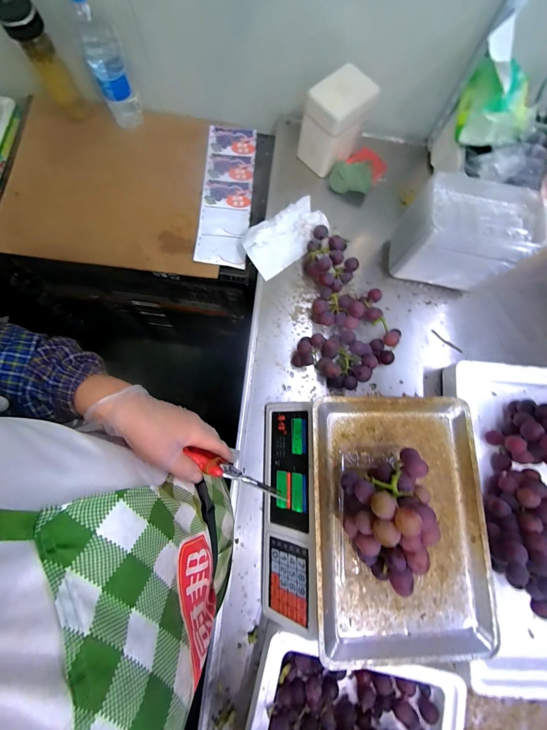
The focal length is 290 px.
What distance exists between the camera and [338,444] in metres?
0.436

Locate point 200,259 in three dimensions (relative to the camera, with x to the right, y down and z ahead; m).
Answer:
(-0.157, -0.226, 0.631)

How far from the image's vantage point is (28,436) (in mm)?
234

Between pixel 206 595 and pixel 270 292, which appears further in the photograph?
pixel 270 292

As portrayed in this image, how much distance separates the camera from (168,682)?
8.83 inches

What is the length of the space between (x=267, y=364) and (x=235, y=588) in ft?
1.225

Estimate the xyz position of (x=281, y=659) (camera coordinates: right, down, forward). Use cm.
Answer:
(1.1, 42.0, 42.0)

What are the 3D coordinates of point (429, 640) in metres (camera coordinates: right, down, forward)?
(0.201, 0.355, 0.379)

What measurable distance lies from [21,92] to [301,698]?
4.241 feet

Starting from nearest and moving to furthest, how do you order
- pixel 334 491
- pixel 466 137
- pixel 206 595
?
pixel 206 595
pixel 334 491
pixel 466 137

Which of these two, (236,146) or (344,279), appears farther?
(236,146)

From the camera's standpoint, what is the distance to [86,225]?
0.621 meters

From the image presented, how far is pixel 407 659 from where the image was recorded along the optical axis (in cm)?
37.7

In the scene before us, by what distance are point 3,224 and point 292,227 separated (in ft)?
2.006

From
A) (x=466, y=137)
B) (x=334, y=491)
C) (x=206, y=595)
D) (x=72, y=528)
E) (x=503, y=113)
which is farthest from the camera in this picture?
(x=466, y=137)

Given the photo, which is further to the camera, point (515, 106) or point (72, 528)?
point (515, 106)

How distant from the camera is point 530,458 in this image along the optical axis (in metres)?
0.484

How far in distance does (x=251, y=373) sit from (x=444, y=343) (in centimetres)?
38.6

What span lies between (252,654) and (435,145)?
1022mm

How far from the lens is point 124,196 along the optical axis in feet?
2.134

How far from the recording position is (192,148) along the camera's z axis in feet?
2.233

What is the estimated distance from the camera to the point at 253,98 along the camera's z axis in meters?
0.673

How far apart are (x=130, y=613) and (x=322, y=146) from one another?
72.4 centimetres
